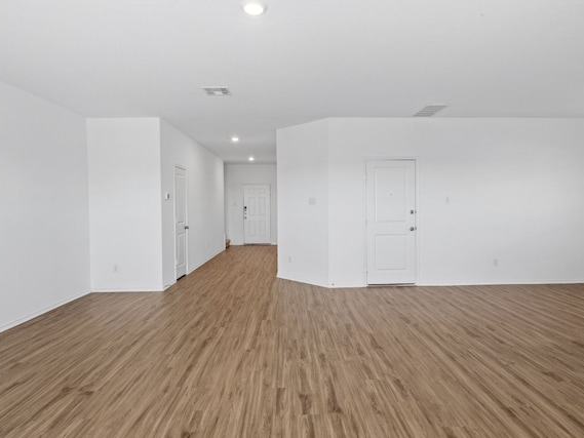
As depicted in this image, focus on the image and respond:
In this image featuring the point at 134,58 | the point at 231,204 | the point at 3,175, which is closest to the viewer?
the point at 134,58

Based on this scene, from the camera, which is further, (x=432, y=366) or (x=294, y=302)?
(x=294, y=302)

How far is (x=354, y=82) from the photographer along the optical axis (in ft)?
12.5

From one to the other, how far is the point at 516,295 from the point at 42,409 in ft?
18.6

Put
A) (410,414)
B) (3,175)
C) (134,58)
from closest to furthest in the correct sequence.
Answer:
1. (410,414)
2. (134,58)
3. (3,175)

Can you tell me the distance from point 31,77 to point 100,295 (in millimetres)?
3143

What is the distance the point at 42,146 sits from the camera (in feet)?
14.5

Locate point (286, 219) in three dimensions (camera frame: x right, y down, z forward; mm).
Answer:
(-90, -1, 6195)

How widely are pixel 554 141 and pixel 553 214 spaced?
1.27 meters

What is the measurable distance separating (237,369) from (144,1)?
2860 mm

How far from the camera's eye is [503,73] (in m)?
3.55

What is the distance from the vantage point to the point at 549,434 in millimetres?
1866

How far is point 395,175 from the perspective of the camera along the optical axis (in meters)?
5.52

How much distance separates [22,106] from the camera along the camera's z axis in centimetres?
410

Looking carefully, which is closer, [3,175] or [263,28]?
[263,28]

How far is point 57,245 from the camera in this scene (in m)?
4.68

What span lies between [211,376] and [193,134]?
5306 mm

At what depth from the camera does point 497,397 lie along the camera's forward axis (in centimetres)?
226

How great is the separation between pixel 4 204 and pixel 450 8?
486cm

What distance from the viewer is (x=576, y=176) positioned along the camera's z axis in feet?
18.0

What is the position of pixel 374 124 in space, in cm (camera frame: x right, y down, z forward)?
(139, -159, 546)

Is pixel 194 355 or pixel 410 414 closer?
pixel 410 414

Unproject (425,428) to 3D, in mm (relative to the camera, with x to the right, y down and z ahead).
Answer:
(813, 1272, 1960)
